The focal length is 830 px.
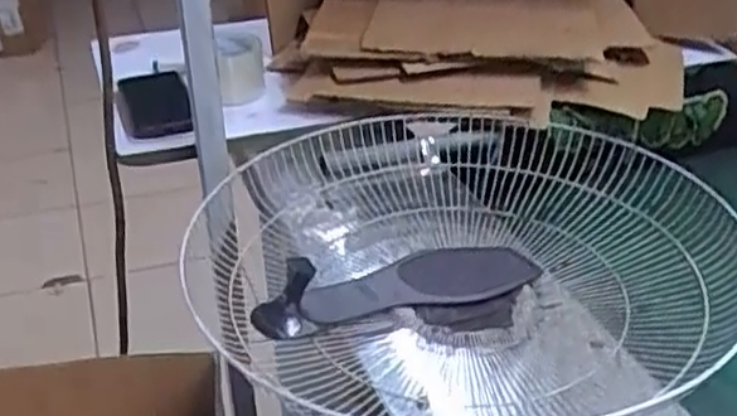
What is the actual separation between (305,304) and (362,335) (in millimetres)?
53

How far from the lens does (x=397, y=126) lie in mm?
883

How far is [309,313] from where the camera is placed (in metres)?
0.658

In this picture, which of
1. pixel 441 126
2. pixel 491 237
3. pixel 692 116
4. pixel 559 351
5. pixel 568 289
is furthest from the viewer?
pixel 692 116

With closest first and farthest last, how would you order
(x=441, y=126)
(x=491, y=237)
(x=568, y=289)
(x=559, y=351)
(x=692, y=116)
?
(x=559, y=351) → (x=568, y=289) → (x=491, y=237) → (x=441, y=126) → (x=692, y=116)

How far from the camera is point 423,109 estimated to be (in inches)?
35.01

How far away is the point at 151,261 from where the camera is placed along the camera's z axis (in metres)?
2.078

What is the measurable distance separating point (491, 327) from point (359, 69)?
430mm

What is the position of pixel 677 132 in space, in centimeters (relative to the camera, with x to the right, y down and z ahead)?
(39.0, -9.5, 104.2)

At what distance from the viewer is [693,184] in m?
0.714

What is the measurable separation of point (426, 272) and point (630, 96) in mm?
427

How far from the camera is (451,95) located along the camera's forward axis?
0.988 metres

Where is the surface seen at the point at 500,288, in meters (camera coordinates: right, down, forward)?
(0.109, 0.066, 0.681)

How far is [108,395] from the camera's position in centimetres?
85.7

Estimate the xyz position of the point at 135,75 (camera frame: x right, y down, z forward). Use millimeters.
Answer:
(-311, -177, 1121)

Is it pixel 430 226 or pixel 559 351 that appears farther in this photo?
pixel 430 226

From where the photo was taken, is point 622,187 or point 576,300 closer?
point 576,300

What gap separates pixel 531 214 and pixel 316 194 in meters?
0.209

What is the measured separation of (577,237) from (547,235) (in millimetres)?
28

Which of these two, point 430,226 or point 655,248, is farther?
point 430,226

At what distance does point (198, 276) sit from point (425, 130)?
0.302m

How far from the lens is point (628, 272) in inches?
27.40

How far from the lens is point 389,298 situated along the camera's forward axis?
2.216 feet
